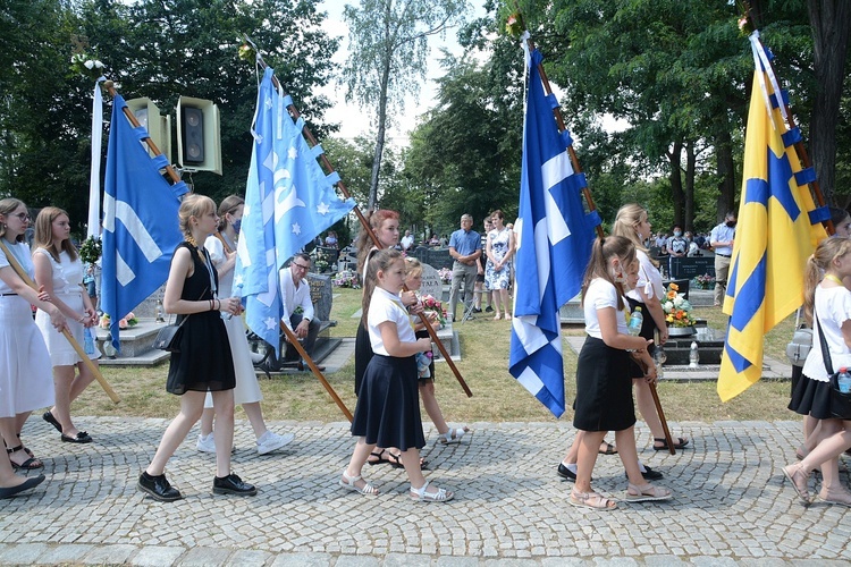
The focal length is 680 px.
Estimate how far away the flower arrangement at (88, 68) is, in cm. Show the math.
Opposite edges: (70, 59), (103, 73)
True span ≈ 27.8 cm
Span in the image = √((103 − 70)² + (73 − 59)²) = 36 px
Depth = focal length × true span / span in the image = 680 × 27.8 / 36 = 525.1 cm
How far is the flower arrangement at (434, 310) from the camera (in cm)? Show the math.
Opposite edges: (420, 294), (443, 325)
True span ≈ 36.5 cm
Span in the image = √((443 − 420)² + (325 − 294)²) = 39 px
Depth = focal length × true span / span in the image = 680 × 36.5 / 39 = 636.4 cm
